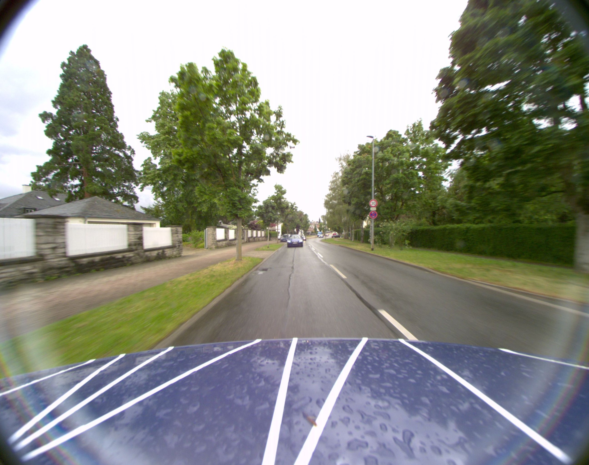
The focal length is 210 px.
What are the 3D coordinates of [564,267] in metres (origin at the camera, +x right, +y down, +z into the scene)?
(13.63, 1.64, 10.50)

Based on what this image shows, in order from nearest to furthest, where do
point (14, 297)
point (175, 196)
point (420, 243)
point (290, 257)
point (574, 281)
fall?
point (14, 297)
point (574, 281)
point (290, 257)
point (420, 243)
point (175, 196)

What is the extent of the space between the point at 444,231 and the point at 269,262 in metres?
17.0

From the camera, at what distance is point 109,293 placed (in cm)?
534

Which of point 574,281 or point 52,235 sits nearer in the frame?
point 52,235

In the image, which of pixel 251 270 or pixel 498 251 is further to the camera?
pixel 498 251

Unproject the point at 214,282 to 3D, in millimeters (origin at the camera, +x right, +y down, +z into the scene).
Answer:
(-2654, 1557, 6764)

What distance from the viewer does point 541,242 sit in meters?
11.5

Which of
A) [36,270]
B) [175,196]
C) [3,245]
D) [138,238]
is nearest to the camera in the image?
[3,245]

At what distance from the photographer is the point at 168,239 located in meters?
12.1

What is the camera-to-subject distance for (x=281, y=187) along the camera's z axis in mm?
30320

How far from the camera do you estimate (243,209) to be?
9760mm

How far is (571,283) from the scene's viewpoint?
630cm

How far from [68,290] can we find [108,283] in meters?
0.81

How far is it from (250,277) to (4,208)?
126 ft

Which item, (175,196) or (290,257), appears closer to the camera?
(290,257)

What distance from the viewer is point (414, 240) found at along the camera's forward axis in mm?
24130

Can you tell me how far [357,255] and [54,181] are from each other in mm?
34710

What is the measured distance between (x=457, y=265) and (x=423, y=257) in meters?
3.20

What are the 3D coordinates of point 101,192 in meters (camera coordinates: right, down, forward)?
(-22.68, -4.97, 24.20)

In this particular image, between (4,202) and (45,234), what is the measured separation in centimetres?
3795

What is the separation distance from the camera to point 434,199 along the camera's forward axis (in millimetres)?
24150

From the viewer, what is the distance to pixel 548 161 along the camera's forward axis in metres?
5.50
